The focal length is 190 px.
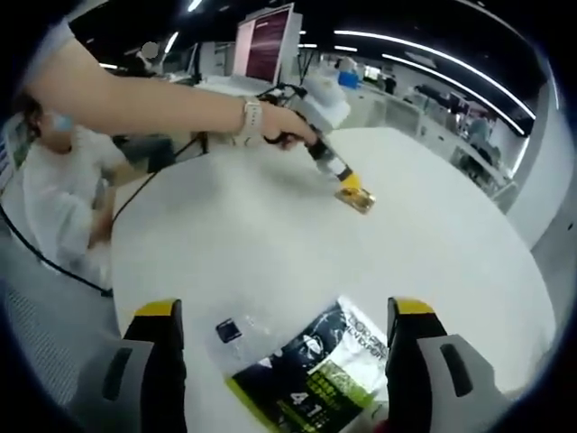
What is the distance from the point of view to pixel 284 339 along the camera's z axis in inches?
6.48

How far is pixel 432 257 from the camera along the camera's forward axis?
0.821ft

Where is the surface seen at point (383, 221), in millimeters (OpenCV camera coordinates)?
(170, 7, 300)

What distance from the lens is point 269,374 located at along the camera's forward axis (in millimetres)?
134

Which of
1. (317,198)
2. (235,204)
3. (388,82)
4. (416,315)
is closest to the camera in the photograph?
(416,315)

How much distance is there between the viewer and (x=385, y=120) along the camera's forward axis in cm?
153.2

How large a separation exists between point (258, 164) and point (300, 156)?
0.346ft

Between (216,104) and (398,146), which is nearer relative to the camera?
(216,104)

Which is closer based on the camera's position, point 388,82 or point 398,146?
point 398,146

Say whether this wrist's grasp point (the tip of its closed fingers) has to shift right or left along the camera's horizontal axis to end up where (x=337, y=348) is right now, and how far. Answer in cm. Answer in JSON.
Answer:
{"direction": "right", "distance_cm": 4.2}

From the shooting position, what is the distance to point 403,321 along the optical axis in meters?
0.072

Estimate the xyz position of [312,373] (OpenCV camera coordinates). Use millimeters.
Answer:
(26, 150, 136)

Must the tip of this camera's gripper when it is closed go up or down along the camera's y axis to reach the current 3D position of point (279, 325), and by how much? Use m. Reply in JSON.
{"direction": "down", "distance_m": 0.056}

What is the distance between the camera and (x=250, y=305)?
7.41 inches

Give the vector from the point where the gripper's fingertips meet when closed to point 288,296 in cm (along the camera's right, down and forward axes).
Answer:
(-0.8, 3.3, 7.3)

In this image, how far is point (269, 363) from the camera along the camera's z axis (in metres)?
0.143

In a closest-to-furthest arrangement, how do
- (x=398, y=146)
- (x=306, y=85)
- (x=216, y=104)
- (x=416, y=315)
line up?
(x=416, y=315), (x=216, y=104), (x=306, y=85), (x=398, y=146)

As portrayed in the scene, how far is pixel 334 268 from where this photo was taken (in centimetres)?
23.1

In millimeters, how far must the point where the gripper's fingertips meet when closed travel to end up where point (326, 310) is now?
84

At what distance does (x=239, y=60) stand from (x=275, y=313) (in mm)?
695

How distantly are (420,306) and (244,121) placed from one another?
0.265 meters

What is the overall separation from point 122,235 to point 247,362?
26.5 centimetres

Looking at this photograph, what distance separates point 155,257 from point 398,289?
0.331 meters

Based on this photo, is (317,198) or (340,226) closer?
(340,226)

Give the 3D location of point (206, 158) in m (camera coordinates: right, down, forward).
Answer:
(-0.180, -0.135, 0.397)

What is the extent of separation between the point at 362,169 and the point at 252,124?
0.982 feet

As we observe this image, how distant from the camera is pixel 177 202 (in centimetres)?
28.8
